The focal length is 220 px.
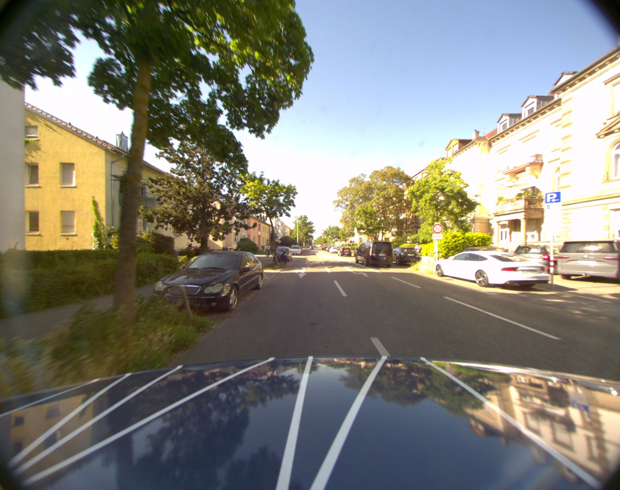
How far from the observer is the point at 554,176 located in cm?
1759

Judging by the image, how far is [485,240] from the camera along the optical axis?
19429 millimetres

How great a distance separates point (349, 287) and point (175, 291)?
6139mm

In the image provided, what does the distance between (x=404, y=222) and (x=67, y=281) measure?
132ft

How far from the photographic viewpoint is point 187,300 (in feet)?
14.0

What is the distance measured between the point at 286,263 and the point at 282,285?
8.79 metres

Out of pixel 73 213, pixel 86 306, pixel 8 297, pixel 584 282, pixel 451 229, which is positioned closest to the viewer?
pixel 8 297

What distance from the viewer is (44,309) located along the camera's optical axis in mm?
5093

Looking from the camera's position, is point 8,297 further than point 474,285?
No

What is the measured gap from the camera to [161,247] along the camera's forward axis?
1492cm

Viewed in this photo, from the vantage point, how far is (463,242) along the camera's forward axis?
1930 cm

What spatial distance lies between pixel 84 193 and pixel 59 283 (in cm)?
1276

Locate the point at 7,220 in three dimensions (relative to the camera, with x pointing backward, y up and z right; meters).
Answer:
(-9.69, 1.20, -13.52)

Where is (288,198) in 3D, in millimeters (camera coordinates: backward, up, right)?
(-17993, 3999, -1892)

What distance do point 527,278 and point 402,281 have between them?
4315 millimetres

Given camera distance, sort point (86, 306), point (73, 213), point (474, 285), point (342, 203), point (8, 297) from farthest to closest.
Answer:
point (342, 203) > point (73, 213) > point (474, 285) > point (86, 306) > point (8, 297)

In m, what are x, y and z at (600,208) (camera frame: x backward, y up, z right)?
(-13.50, 2.38, 17.96)

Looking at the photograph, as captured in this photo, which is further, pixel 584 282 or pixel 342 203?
pixel 342 203

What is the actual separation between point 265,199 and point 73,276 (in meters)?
10.3

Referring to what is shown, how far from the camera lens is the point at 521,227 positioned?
20345 millimetres

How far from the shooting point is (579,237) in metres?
14.6

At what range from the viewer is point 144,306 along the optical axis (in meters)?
4.33

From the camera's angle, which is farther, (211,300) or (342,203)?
(342,203)
